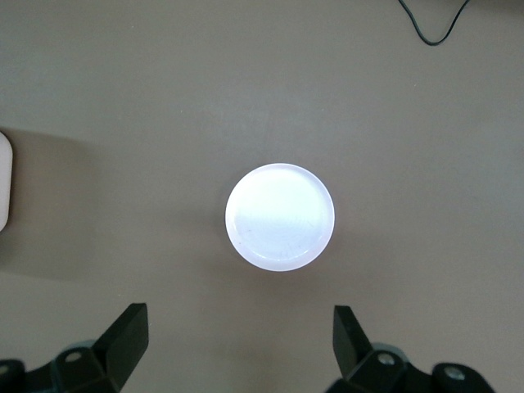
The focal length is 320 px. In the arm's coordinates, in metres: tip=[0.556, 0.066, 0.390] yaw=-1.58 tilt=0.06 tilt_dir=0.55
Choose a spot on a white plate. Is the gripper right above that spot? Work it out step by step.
White plate: pixel (279, 209)
Going straight down, the gripper lands at: (262, 216)
Error right in the picture ≈ 0.031 m
Error up in the picture ≈ 0.013 m
Picture right, in the arm's axes = (cos(yaw), sin(yaw)) = (cos(-1.58), sin(-1.58)) = (-0.009, -1.000)
Picture up, in the arm's axes = (-sin(yaw), cos(yaw)) = (1.000, -0.009)
Move = error right · picture right + error up · picture up = 0.031 · (-0.009, -1.000) + 0.013 · (1.000, -0.009) = (0.013, -0.031) m
Goal = tip + move = (0.556, 0.066) + (0.013, -0.031) = (0.569, 0.035) m
Length of the move = √(0.013² + (-0.031)²) = 0.034 m
Lined up (within 0.02 m)? 0.034 ≥ 0.02, so no
